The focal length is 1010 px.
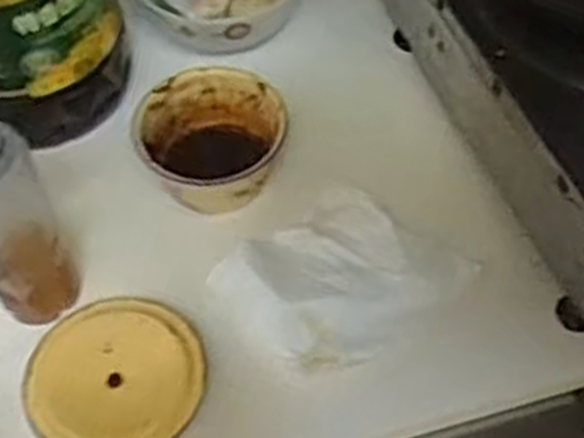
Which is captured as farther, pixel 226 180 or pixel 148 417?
pixel 226 180

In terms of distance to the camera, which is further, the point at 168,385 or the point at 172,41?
the point at 172,41

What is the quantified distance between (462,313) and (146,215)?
0.761 feet

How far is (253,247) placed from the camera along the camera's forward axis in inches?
27.38

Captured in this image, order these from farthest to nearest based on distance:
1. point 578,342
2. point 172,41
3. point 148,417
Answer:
point 172,41, point 578,342, point 148,417

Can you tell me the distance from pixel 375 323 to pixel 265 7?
10.69 inches

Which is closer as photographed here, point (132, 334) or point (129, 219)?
point (132, 334)

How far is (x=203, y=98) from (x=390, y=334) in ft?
0.749

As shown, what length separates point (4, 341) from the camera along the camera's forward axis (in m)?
0.682

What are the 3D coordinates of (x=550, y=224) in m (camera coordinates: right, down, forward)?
(0.165, 0.004, 0.650)

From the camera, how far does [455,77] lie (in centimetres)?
73.8

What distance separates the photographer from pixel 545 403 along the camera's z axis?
0.662 meters

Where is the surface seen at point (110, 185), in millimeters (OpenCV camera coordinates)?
(-131, -24, 723)

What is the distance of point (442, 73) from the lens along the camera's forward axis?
2.512 ft

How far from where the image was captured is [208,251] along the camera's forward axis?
70.5 centimetres

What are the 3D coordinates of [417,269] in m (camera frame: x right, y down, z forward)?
(0.085, 0.035, 0.690)

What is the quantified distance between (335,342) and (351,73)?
0.290 meters

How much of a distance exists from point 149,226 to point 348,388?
18.6 centimetres

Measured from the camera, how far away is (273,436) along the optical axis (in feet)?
2.126

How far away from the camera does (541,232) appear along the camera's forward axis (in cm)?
66.5

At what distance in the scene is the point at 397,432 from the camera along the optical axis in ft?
2.135

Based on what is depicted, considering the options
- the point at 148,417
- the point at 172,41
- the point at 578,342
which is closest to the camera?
the point at 148,417

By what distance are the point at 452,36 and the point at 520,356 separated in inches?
8.94
